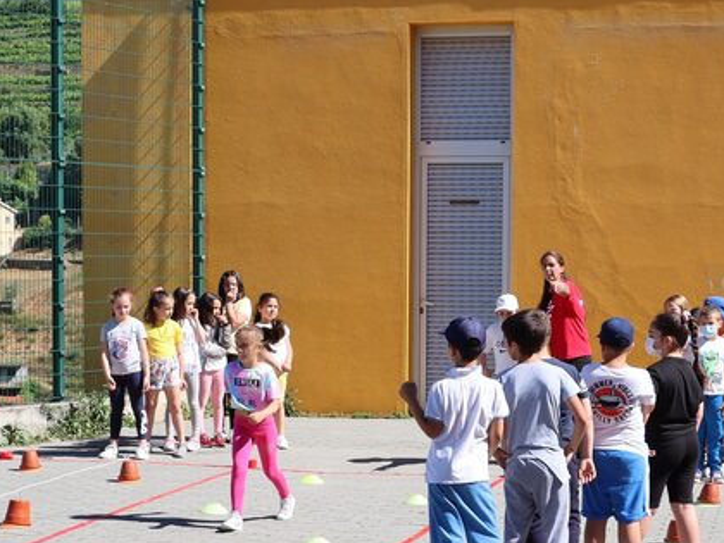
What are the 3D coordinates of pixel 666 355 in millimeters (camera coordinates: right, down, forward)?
(1862, 517, 10827)

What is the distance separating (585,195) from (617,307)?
140cm

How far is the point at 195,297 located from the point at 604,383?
969cm

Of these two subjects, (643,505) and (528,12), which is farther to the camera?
(528,12)

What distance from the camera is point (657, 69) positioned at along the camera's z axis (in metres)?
21.1

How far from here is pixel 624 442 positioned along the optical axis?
10.3 meters

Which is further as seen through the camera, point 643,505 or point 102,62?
point 102,62

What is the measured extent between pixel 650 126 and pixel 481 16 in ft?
8.01

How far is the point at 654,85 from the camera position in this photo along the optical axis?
21.1 meters

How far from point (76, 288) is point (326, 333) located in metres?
3.33

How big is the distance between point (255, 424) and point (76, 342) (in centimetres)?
848

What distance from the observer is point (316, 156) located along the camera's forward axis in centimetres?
2185

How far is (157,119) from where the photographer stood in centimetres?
2193

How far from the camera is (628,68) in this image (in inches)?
834

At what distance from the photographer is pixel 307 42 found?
2191 cm

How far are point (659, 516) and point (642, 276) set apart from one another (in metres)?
7.42

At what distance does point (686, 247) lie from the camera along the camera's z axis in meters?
21.0

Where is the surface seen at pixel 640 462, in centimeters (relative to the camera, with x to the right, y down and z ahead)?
(163, 112, 1033)

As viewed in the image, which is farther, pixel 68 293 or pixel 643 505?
pixel 68 293

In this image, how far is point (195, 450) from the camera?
18.0m

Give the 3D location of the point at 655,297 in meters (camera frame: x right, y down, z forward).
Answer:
(3.50, 0.31, 21.12)
